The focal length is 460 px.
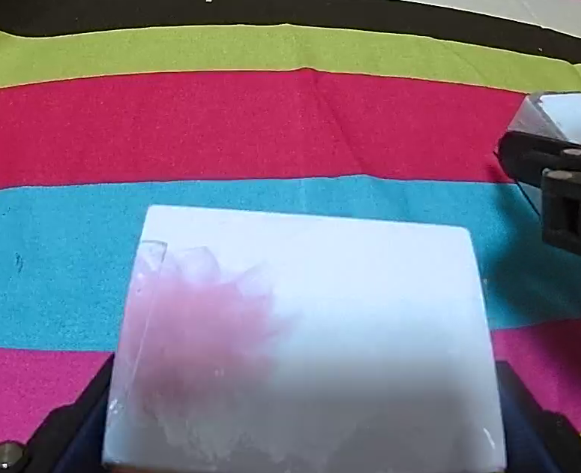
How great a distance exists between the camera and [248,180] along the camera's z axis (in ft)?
0.544

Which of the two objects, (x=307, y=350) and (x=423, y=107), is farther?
(x=423, y=107)

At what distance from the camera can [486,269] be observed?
0.504 feet

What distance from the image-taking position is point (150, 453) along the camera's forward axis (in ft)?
0.277

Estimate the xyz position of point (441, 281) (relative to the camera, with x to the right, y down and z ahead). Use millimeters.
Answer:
(37, 11, 108)

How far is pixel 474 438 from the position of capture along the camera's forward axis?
88 mm

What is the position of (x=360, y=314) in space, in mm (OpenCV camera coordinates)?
(16, 17, 103)

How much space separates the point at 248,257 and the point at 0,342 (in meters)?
0.087

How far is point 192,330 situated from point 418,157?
0.398 ft

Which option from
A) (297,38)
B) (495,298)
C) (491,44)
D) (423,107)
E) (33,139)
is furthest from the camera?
(491,44)

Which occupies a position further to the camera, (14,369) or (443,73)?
(443,73)

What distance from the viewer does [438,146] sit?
0.610 ft

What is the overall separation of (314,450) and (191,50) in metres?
0.186

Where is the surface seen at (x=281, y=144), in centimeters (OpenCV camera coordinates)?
(-0.4, -3.5, 17.7)

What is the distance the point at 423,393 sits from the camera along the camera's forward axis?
94 millimetres

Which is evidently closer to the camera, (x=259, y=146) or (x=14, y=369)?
(x=14, y=369)

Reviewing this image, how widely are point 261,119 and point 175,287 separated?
10.1 cm

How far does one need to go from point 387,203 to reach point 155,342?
0.101 meters

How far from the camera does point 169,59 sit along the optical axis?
202 mm

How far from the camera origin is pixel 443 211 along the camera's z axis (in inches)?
6.54

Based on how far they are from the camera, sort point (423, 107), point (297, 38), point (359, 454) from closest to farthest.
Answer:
1. point (359, 454)
2. point (423, 107)
3. point (297, 38)

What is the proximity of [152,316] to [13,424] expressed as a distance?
6.3 cm

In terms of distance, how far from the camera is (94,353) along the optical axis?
0.126 m
